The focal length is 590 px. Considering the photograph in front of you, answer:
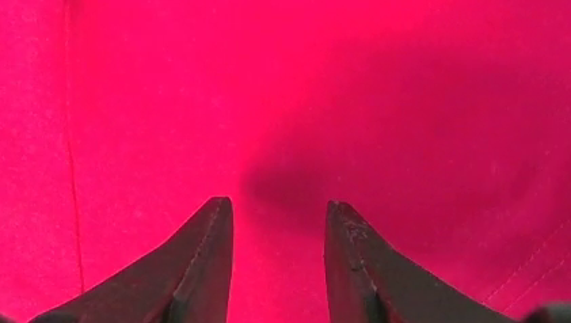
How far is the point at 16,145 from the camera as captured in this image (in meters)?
0.163

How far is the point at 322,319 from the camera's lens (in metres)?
0.177

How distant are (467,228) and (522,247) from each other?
0.016m

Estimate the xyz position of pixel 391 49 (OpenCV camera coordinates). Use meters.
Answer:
(0.026, -0.027, 0.143)

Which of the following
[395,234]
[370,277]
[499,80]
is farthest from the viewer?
[395,234]

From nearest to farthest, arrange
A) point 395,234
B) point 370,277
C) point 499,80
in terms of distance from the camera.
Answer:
point 370,277 < point 499,80 < point 395,234

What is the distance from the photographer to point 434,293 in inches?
3.34

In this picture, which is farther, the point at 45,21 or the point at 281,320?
the point at 281,320

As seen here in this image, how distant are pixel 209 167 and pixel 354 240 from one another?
63 mm

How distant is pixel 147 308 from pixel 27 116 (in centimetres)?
10.1

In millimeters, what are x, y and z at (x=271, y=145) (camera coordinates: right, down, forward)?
(-4, -4, 156)

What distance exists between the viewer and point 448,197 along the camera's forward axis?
0.515 ft

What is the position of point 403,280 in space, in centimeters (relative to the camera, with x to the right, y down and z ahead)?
(1.8, 1.8, 9.0)

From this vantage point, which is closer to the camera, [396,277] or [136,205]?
[396,277]

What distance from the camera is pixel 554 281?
164mm

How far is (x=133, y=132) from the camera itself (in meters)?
0.159

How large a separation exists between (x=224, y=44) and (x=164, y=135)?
0.030 metres

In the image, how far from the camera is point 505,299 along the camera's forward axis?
0.551 feet

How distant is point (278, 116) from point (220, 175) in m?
0.024

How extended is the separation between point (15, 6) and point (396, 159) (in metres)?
0.105

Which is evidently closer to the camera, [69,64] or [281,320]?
[69,64]

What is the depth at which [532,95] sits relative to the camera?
143mm

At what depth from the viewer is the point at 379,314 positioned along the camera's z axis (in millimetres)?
77
